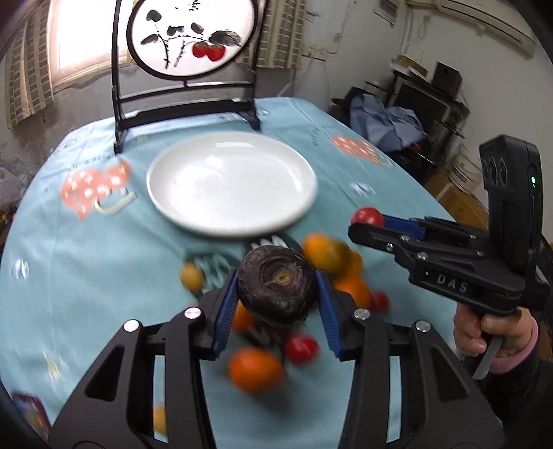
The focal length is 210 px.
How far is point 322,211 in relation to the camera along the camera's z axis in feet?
1.05

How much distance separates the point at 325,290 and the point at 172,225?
224 mm

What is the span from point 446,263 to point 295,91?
1.32 m

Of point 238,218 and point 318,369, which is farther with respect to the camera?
point 238,218

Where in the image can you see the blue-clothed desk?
(86, 262)

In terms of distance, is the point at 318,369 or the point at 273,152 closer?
the point at 318,369

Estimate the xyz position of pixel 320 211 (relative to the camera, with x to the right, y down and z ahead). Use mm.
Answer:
(67, -11, 320)

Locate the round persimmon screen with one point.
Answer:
(192, 37)

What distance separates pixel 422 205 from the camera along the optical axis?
1.255 feet

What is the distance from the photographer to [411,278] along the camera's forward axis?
0.335 ft

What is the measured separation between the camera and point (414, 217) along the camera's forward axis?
0.35 m

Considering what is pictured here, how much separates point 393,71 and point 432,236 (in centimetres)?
164.6

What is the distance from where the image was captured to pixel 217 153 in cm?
37.7

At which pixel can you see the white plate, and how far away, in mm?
(231, 182), 327 mm

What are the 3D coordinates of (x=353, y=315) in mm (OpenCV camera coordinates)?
(29, 36, 71)

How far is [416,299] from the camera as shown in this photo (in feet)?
0.75

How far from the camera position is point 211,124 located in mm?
483

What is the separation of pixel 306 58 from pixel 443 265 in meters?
1.35

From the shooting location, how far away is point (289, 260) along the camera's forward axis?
0.12 meters

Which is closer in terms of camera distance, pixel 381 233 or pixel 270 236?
pixel 381 233
